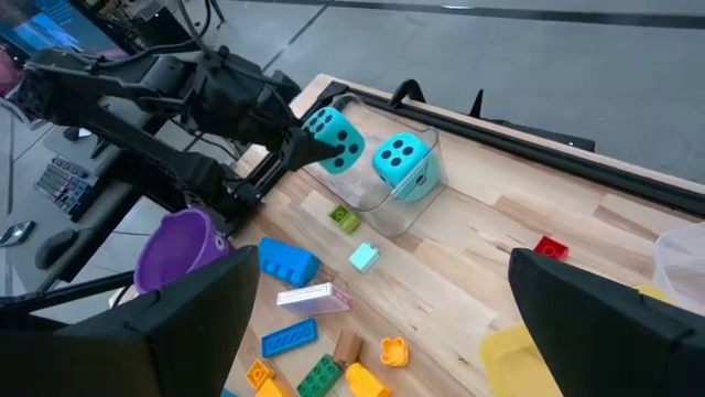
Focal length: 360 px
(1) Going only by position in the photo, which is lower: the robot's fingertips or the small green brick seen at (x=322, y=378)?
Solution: The small green brick seen at (x=322, y=378) is lower in the photo.
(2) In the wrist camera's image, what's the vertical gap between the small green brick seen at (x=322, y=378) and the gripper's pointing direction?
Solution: Estimate: 347mm down.
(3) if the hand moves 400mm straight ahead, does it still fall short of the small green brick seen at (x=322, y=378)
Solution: No.
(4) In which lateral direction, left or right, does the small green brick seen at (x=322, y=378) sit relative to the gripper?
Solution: It's left for the small green brick seen at (x=322, y=378).
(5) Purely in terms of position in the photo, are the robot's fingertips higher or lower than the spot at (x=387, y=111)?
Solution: The robot's fingertips are lower in the photo.
